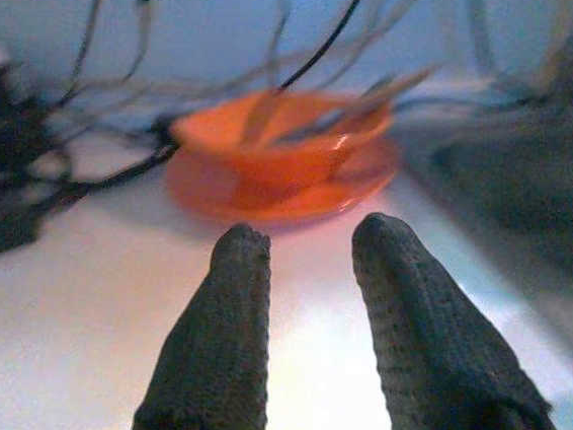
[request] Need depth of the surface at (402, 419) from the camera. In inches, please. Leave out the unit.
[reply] 3
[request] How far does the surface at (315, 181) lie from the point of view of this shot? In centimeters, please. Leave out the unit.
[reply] 36
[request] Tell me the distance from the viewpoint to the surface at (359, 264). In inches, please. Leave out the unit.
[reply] 4
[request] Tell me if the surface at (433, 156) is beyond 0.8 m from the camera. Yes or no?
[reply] No.
